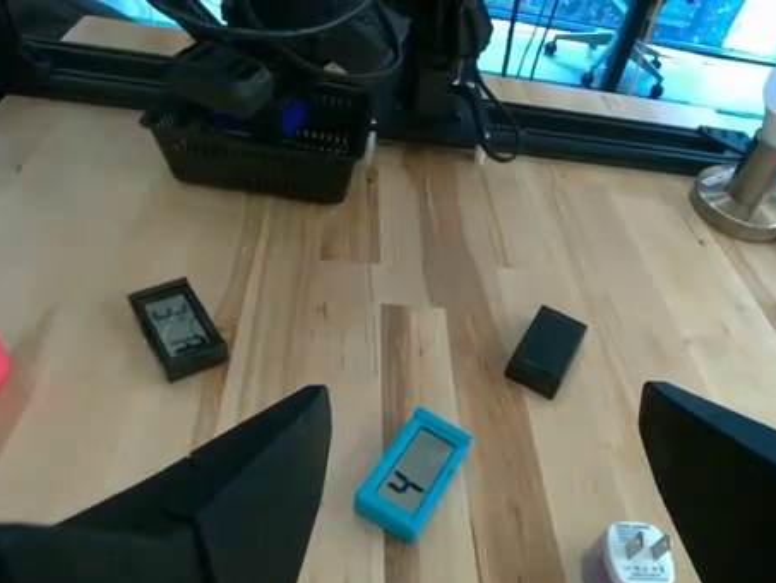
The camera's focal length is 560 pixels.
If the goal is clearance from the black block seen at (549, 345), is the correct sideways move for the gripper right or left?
left
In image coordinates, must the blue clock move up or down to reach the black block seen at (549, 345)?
up
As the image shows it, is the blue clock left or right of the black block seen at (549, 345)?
left
